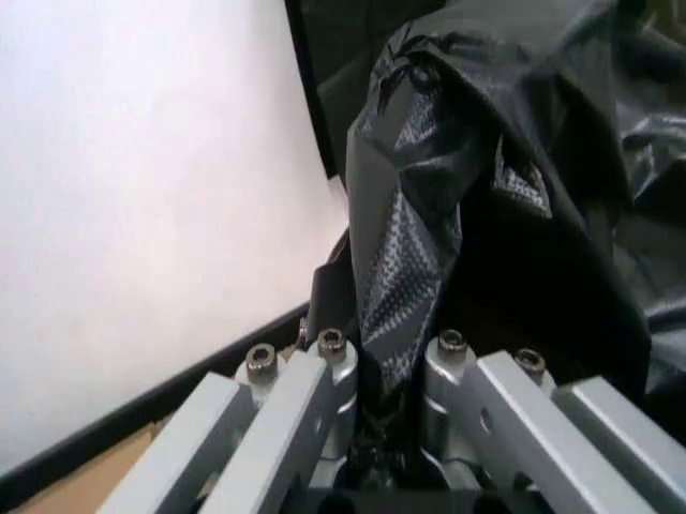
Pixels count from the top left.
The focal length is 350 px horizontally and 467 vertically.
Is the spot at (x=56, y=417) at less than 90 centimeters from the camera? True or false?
true

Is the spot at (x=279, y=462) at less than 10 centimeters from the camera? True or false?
true

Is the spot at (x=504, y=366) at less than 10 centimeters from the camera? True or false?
true

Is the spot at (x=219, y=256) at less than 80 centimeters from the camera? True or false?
true

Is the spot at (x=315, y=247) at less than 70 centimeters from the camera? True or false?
true

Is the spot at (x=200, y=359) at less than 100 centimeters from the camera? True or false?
true

